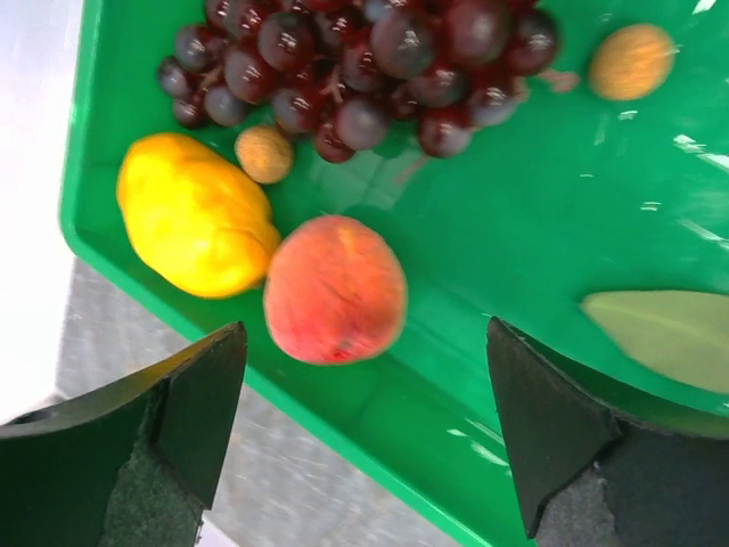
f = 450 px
The range from the camera to the pale leaf at 672,331 is 7.2 inches.
In the depth comparison of the surface at 447,117 and the green tray at 547,228, the closer one is the surface at 447,117.
The vector from the green tray at 547,228 to the pale leaf at 672,331 has a length of 2.6 inches.
